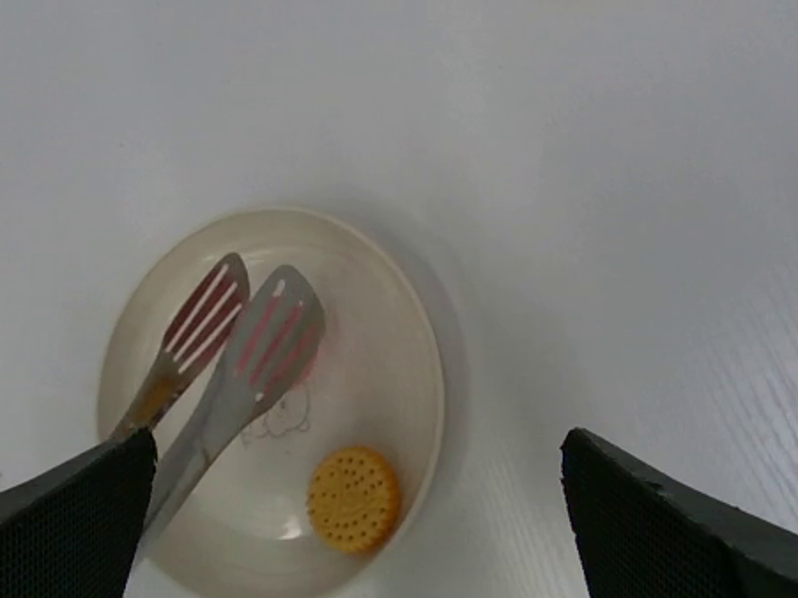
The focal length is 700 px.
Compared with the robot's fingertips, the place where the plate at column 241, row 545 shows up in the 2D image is lower.
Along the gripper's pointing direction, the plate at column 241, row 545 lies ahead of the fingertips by 6.7 cm.
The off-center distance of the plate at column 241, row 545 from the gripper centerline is 6.1 cm left.
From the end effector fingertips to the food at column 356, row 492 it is 17.2 cm.
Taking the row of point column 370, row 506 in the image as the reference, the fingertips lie above it.
